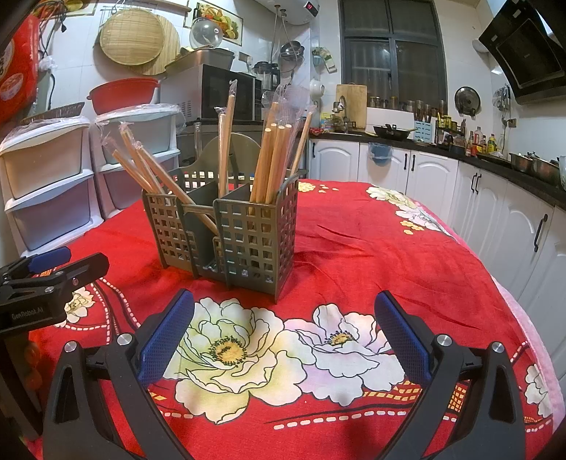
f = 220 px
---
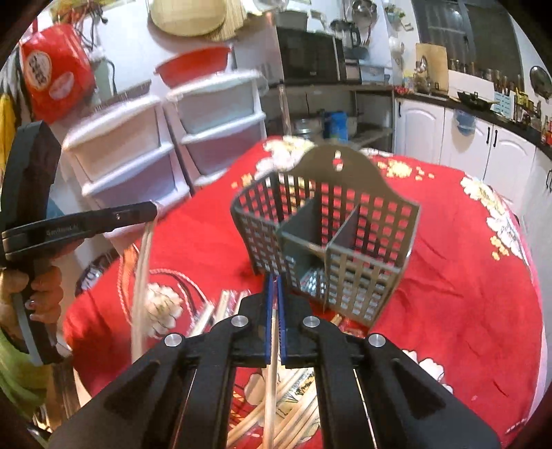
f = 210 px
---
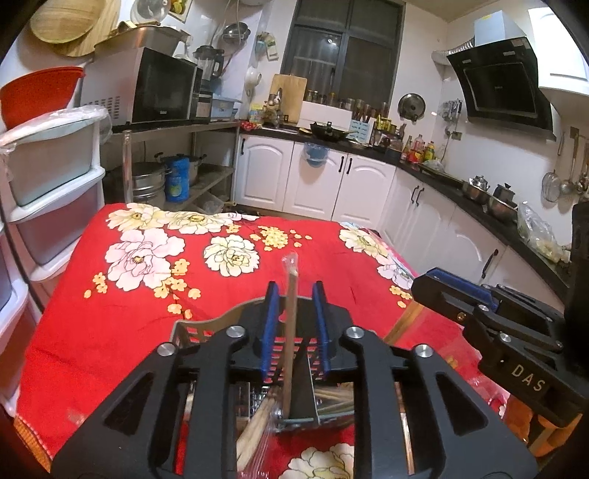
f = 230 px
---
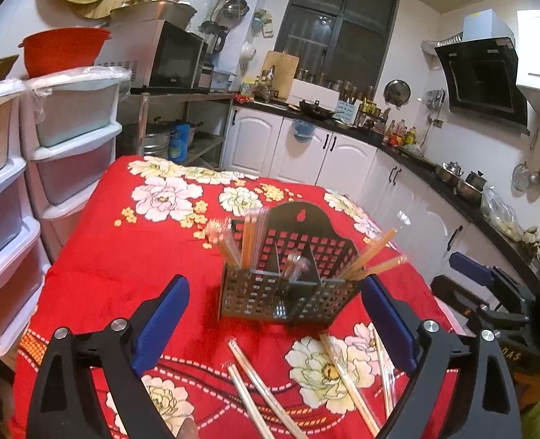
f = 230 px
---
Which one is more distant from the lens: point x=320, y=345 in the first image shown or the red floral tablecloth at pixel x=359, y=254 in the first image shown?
It's the red floral tablecloth at pixel x=359, y=254 in the first image shown.
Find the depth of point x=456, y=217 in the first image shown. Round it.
Estimated at 127cm.
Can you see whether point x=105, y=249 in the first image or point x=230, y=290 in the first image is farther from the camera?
Point x=105, y=249 in the first image.
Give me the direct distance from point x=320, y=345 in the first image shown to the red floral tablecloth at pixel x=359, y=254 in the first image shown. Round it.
Around 15cm.
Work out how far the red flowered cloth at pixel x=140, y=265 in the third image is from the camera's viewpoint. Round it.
The red flowered cloth at pixel x=140, y=265 in the third image sits about 34cm away.
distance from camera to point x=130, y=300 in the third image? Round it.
It's 28cm away.
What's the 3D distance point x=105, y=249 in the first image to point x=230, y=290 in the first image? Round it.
Somewhere around 26cm.
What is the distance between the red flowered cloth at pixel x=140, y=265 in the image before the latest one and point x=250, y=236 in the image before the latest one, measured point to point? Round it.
Just about 24cm.
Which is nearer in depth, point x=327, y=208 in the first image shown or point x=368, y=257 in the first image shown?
Point x=368, y=257 in the first image shown is nearer.
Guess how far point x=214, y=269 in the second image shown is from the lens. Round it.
Roughly 30cm.
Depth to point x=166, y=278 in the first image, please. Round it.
Depth: 25cm.
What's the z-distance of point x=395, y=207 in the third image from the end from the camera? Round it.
18cm or so.
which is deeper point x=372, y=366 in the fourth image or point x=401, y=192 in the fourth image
Point x=401, y=192 in the fourth image is the farther one.
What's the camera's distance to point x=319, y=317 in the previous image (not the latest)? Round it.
Depth: 9cm.
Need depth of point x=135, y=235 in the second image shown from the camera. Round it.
About 60cm.
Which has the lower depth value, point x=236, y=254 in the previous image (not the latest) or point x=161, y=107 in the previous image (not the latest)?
Point x=236, y=254 in the previous image (not the latest) is in front.
